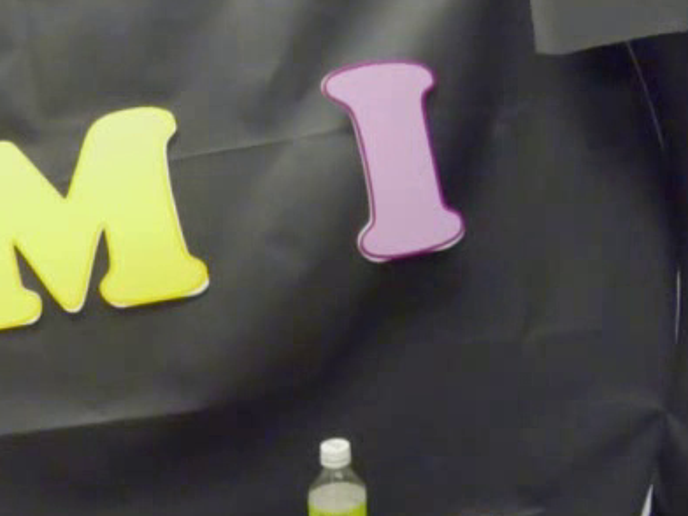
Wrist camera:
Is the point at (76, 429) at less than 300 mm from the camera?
No.
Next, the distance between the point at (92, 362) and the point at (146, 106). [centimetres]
Somewhere around 42.6 cm.
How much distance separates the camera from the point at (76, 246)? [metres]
Estimated at 0.722 m.
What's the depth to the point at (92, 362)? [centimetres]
Roughly 72.1 cm.
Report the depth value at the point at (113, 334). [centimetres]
Maybe 73.1 cm.
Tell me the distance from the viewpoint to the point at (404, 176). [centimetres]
That's 81.5 cm.
